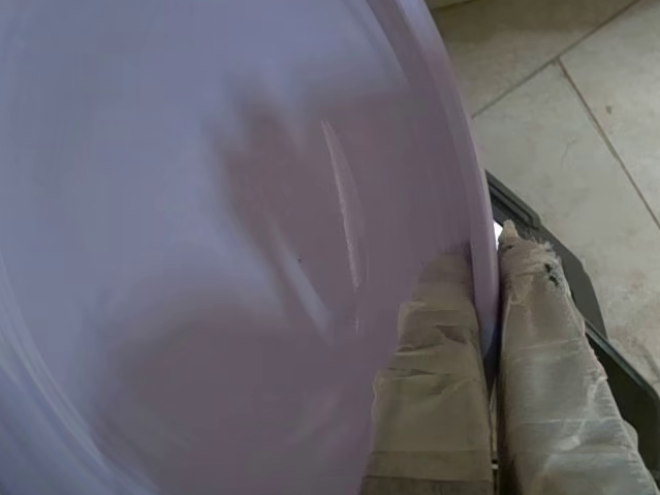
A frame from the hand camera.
How far into the scene is the lilac plate at pixel (x=160, y=261), counting from the camera? Roughly is fine.
7 inches
the depth at the spot at pixel (x=629, y=92)? Roughly is fine.
23 inches
Please determine whether the spot at pixel (x=337, y=80) is closer to the camera than the spot at pixel (x=259, y=459).
yes
Is the spot at pixel (x=574, y=4) more remote from the camera than the spot at pixel (x=201, y=29)?
yes
How far back from the lens is the spot at pixel (x=269, y=254)? Roughly is fine.
7 inches
Give me the depth of the spot at pixel (x=232, y=419). Roughly is fine.
7 inches
